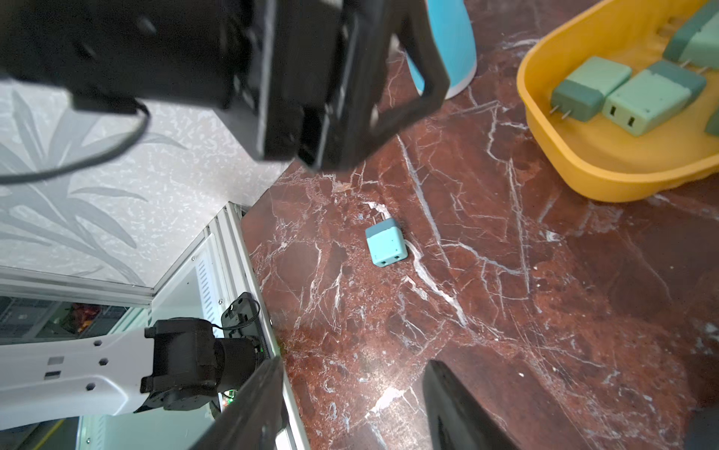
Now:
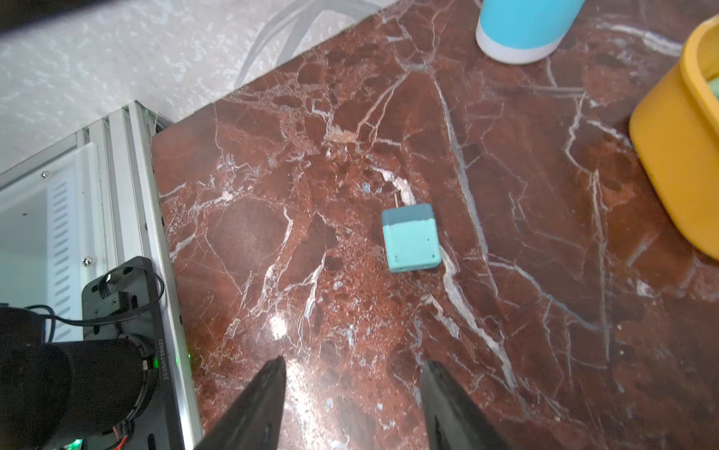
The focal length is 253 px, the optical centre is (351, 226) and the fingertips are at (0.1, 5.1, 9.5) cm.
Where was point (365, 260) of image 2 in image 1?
[365, 263]
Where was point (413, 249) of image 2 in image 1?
[384, 249]
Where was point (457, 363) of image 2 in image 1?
[428, 316]
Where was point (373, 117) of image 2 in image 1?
[359, 168]
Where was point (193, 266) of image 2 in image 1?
[272, 291]
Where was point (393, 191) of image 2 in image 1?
[377, 213]
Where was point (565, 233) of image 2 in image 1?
[491, 211]
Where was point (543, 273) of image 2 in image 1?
[478, 243]
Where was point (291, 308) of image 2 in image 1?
[327, 304]
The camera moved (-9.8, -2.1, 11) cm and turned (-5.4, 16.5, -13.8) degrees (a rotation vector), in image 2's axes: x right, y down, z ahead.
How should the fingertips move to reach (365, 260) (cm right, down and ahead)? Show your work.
In image 1: (365, 263)
Lens distortion: small
Without the rotation = (365, 263) rotated by (5.4, -16.5, 13.8) degrees = (285, 233)
Parallax in x = 285 - 365 = -80 px
Pixels from centre = 285 - 351 = -66 px
Depth = (focal length · move right - pixels from centre · move ahead) / parallax = (253 · (-9.8) - (-66) · 11) / (-80) = (-2479.4 - (-726)) / (-80) = -1753.4 / (-80) = 21.9 cm
Right of the camera ≈ 1.3 cm
Down from the camera ≈ 2.7 cm
From the fingertips = (right, down, depth) - fingertips = (1.3, 2.7, 21.9) - (0.1, 5.1, 9.5) = (1.2, -2.4, 12.4) cm
Would the fingertips close on that exact spot? no
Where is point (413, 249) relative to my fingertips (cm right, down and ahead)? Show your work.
In image 1: (384, 249)
Lens distortion: small
Without the rotation = (384, 249) rotated by (5.4, -16.5, 13.8) degrees = (308, 224)
Parallax in x = 308 - 413 = -105 px
Pixels from centre = 308 - 351 = -43 px
Depth = (focal length · move right - pixels from centre · move ahead) / parallax = (253 · (-9.8) - (-43) · 11) / (-105) = (-2479.4 - (-473)) / (-105) = -2006.4 / (-105) = 19.1 cm
Right of the camera = (x - centre x) · depth / focal length = (413 - 351) · 19.1 / 253 = 4.7 cm
Down from the camera = (y - centre y) · depth / focal length = (249 - 226) · 19.1 / 253 = 1.7 cm
From the fingertips = (right, down, depth) - fingertips = (4.7, 1.7, 19.1) - (0.1, 5.1, 9.5) = (4.6, -3.4, 9.6) cm
Would the fingertips close on that exact spot? no
